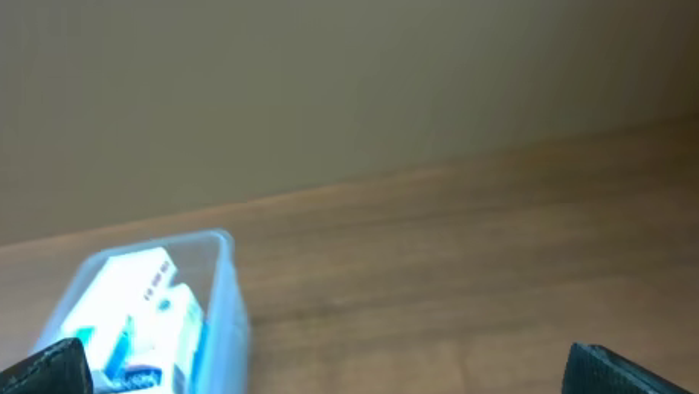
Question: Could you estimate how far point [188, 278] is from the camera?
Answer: Roughly 17.3 inches from the viewpoint.

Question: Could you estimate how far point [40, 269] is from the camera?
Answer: Roughly 23.8 inches from the viewpoint.

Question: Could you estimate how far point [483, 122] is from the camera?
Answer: Roughly 24.3 inches from the viewpoint.

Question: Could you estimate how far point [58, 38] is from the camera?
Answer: Roughly 20.6 inches from the viewpoint.

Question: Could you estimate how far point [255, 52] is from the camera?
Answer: Roughly 21.5 inches from the viewpoint.

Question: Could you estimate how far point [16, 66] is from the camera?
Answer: Roughly 21.1 inches from the viewpoint.

